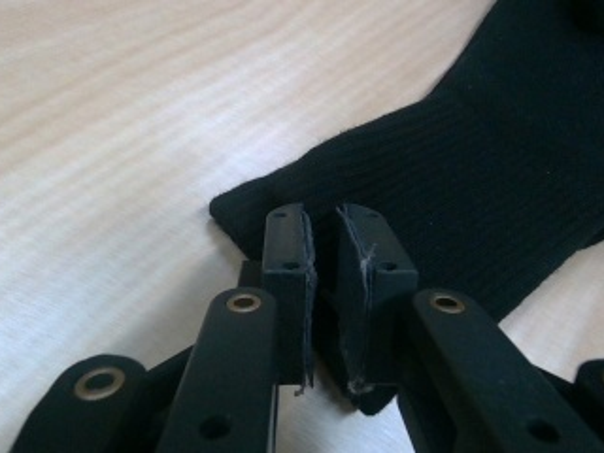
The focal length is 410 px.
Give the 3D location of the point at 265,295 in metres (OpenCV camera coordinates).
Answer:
(-0.007, 0.012, 0.073)

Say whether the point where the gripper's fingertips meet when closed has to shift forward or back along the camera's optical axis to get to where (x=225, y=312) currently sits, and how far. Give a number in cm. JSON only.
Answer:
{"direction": "back", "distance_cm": 4.6}

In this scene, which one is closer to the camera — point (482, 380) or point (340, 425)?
point (482, 380)

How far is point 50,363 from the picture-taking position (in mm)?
96

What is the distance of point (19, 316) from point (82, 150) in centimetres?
5.2

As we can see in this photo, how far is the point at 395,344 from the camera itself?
0.08m

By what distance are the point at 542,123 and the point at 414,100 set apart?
0.06m

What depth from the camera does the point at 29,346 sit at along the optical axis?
0.10m

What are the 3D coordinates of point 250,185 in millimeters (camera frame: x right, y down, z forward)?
(-16, -12, 125)

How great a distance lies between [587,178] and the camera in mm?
167

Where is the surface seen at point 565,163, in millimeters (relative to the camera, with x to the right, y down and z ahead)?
(106, -25, 169)

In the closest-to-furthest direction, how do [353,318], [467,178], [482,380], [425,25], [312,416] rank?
[482,380], [353,318], [312,416], [467,178], [425,25]

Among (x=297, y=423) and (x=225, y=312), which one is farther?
(x=297, y=423)

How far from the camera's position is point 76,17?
0.481ft

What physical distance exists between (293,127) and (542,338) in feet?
0.35

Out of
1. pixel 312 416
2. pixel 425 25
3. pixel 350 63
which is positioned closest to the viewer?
pixel 312 416

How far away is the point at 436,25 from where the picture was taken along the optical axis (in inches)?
7.75

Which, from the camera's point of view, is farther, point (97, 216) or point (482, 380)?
point (97, 216)

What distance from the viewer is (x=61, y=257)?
0.11 m

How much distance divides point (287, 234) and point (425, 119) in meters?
0.10

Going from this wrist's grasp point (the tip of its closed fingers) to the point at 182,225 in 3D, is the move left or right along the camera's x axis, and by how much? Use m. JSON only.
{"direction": "left", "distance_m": 0.040}

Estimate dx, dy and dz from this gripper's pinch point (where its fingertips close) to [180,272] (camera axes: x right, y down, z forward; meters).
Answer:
(-0.039, 0.005, 0.000)

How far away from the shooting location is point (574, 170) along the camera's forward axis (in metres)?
0.17

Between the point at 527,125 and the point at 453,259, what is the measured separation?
91mm

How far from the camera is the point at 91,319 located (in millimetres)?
103

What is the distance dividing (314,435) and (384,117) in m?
0.11

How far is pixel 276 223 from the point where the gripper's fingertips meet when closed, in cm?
2.3
